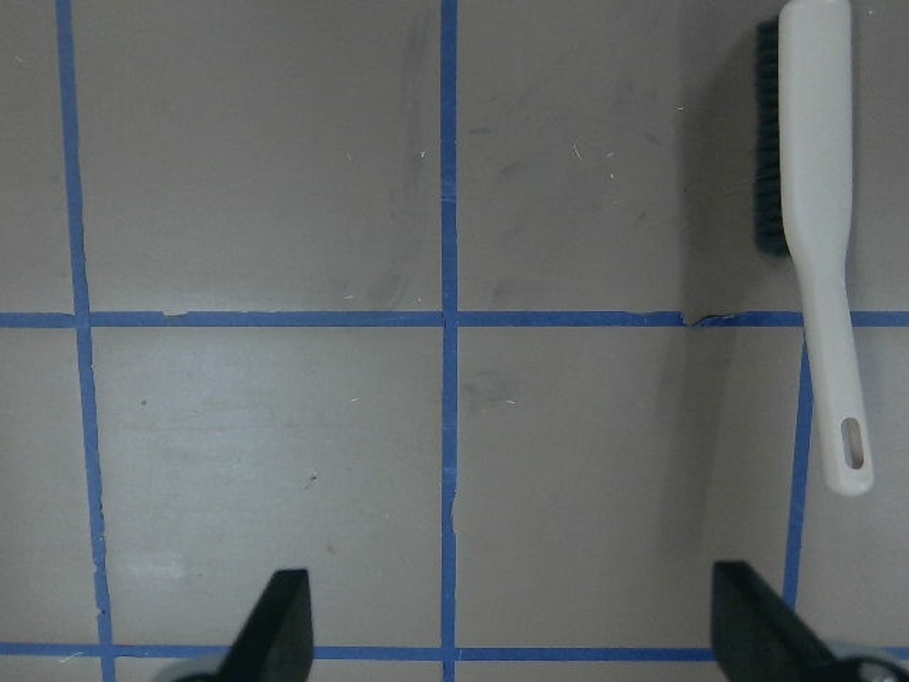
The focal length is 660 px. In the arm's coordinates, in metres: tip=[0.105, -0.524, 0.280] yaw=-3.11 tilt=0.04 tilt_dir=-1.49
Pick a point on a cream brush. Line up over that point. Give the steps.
Cream brush: at (815, 242)
Spot straight below the gripper: (480, 400)
Gap right in the picture ≈ 0.190 m
Gap up in the picture ≈ 0.095 m
Picture right, in the arm's axes = (cos(yaw), sin(yaw)) = (cos(-3.11), sin(-3.11)) = (-1.000, -0.032)
Picture up, in the arm's axes = (-sin(yaw), cos(yaw)) = (0.032, -1.000)
Move = gap right × picture right + gap up × picture up = 0.190 × (-1.000, -0.032) + 0.095 × (0.032, -1.000) = (-0.187, -0.101) m
Goal = tip + move = (0.105, -0.524) + (-0.187, -0.101) = (-0.082, -0.625) m
Length of the move = √((-0.187)² + (-0.101)²) = 0.213 m
Already lined up (within 0.02 m)? 0.213 ≥ 0.02, so no
